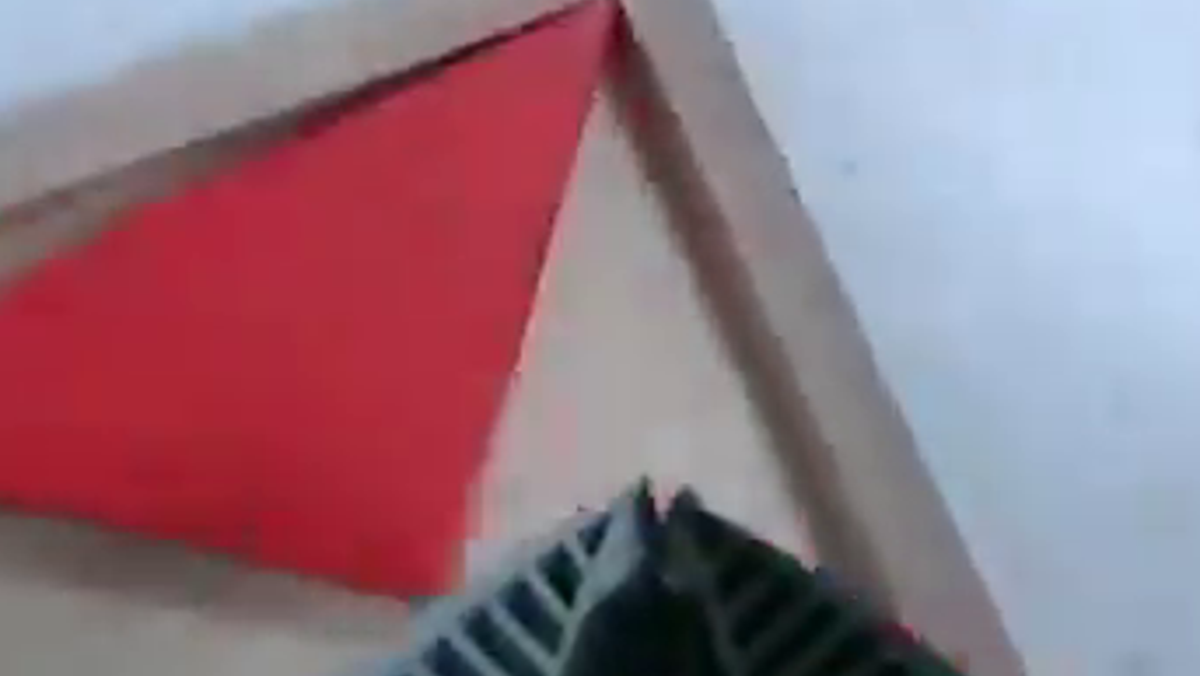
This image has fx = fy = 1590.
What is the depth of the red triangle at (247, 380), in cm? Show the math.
Actual span ≈ 4.0 cm
Edge pixels: (156, 202), (352, 585)
Span in the image = sqrt((352 - 156)^2 + (585 - 202)^2) = 430 px
Distance = focal length * actual span / span in the image = 1590 * 4.0 / 430 = 14.8 cm
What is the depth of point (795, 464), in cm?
16.8
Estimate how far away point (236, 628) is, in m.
0.146
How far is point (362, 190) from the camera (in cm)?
15.6
